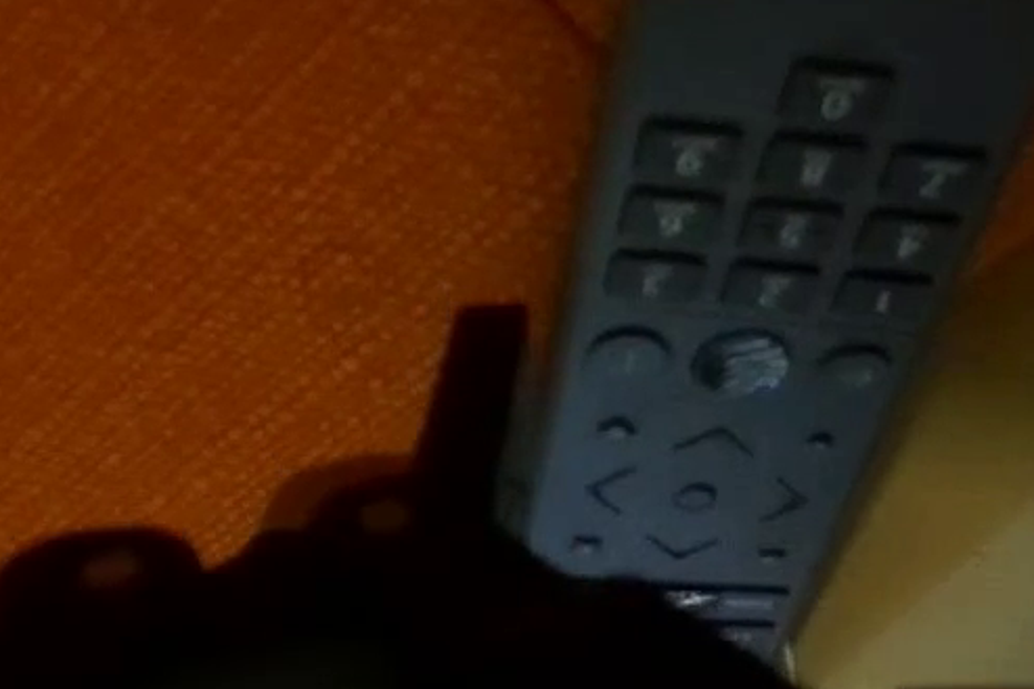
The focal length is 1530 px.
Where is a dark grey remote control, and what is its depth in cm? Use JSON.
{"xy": [861, 1], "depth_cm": 15.8}
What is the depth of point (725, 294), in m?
0.184
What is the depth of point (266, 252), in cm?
21.2
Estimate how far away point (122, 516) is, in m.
0.236
